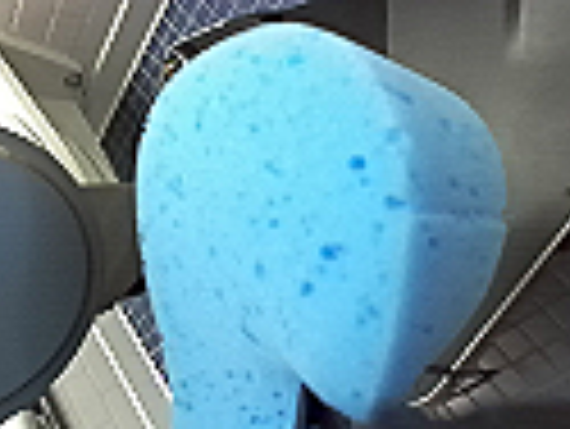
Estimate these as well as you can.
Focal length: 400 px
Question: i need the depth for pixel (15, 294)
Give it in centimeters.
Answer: around 15.4 cm

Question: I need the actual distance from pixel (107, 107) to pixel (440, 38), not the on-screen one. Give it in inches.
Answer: around 41.3 in

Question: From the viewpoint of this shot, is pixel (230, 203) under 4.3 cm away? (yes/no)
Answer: no

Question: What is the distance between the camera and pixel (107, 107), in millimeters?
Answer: around 1206 mm

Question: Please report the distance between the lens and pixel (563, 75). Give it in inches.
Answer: around 15.6 in

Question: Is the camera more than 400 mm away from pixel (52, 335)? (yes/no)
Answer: no

